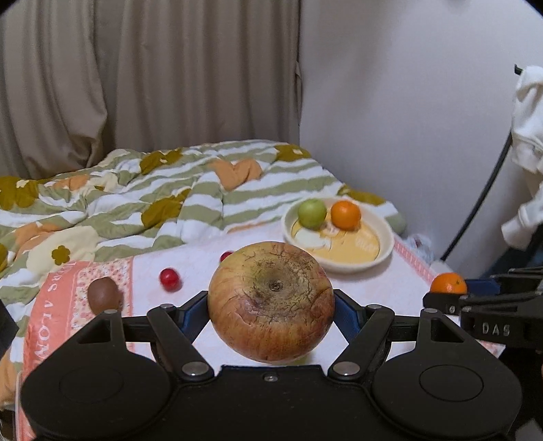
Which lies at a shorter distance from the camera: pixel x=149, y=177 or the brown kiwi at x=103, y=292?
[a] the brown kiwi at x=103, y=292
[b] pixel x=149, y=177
[a]

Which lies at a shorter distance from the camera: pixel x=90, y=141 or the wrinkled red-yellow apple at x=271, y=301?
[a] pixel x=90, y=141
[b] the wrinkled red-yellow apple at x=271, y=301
[b]

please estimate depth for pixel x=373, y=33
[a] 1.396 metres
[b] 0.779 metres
[b]

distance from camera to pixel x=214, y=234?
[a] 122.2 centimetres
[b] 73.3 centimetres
[b]

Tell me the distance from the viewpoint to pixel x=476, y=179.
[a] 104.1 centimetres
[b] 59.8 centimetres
[b]

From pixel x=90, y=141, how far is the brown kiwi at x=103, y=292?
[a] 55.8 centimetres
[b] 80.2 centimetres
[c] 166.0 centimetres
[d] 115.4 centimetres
[d]

